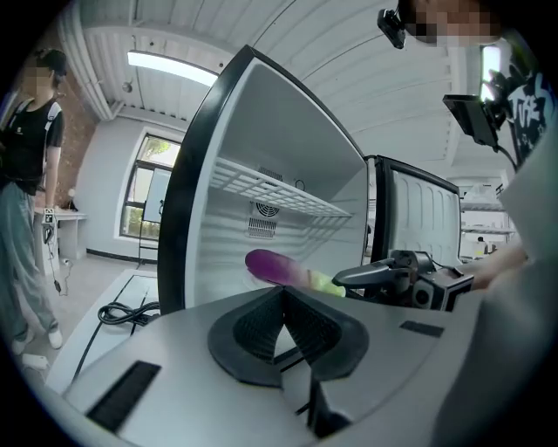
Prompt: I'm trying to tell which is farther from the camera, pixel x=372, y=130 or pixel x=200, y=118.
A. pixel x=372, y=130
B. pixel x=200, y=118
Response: A

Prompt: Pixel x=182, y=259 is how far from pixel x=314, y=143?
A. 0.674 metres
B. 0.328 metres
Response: B

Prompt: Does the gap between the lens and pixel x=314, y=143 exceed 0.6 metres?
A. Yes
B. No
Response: B

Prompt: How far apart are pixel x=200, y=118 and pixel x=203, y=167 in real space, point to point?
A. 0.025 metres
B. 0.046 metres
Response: B

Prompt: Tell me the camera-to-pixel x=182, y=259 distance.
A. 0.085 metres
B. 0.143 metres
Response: A

